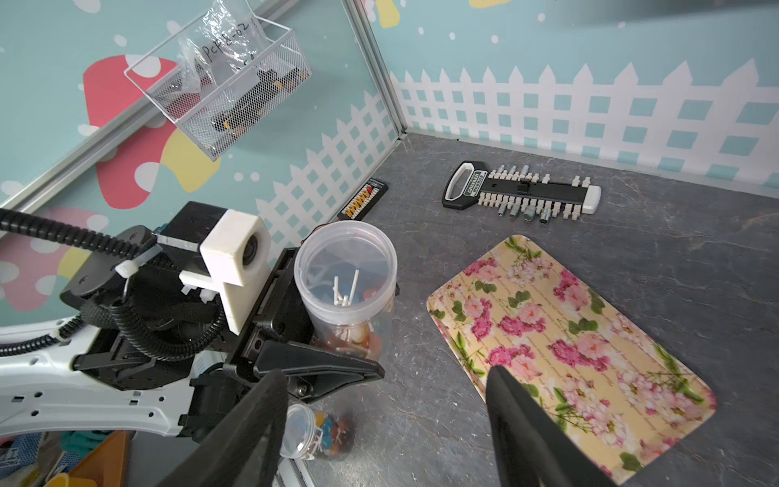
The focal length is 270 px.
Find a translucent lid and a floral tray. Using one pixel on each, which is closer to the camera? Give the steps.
Translucent lid: at (345, 247), depth ≈ 15.8 cm
Floral tray: at (515, 313), depth ≈ 43.4 cm
Depths: 15.8 < 43.4
Answer: translucent lid
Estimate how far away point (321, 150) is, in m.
0.783
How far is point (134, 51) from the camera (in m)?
0.480
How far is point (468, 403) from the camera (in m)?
0.397
